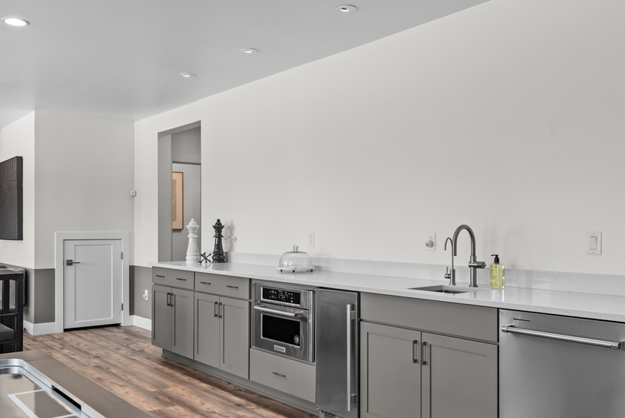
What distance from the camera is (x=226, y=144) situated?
5.33m

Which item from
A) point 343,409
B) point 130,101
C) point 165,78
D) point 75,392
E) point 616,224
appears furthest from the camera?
point 130,101

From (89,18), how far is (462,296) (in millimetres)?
2784

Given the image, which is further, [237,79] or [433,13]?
[237,79]

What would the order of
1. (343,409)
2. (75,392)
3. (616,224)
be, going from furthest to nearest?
(343,409), (616,224), (75,392)

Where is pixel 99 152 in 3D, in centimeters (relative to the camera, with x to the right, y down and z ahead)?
(-258, -68, 666)

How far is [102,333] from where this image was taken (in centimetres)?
623

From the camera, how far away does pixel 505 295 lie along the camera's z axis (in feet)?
8.91

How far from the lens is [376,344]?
10.2ft

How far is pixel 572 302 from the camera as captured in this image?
244 cm

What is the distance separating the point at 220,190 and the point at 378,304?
2728mm

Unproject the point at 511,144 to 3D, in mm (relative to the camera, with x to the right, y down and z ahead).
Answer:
(1107, -355, 3141)

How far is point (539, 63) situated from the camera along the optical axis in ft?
9.95

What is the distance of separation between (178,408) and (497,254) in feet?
7.53

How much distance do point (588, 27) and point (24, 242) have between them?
6.13 meters

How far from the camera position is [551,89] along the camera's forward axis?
2975 millimetres

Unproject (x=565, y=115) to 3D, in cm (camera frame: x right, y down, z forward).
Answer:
(130, -48, 292)

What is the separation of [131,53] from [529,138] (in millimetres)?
2876

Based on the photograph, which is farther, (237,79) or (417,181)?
(237,79)

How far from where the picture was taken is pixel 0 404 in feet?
4.59

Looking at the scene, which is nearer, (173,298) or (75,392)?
(75,392)

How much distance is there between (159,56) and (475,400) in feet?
10.7

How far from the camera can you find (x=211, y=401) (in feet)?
12.6
